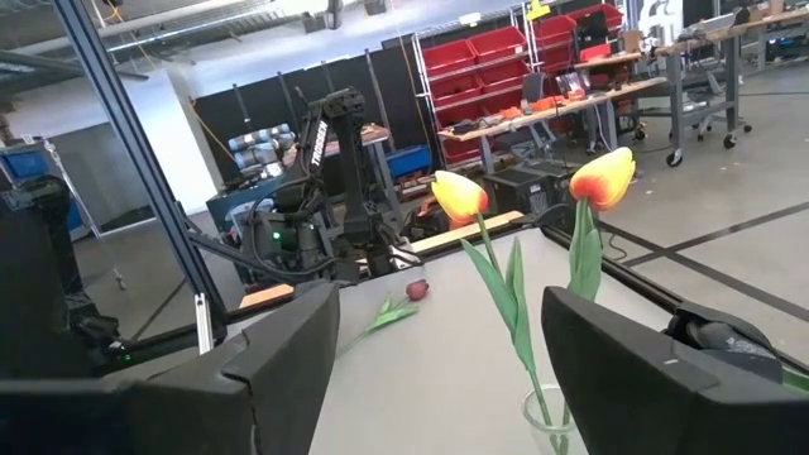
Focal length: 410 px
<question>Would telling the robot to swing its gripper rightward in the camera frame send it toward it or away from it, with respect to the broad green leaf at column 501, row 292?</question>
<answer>Toward it</answer>
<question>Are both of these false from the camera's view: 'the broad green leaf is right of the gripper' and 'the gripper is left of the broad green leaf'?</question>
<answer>No</answer>
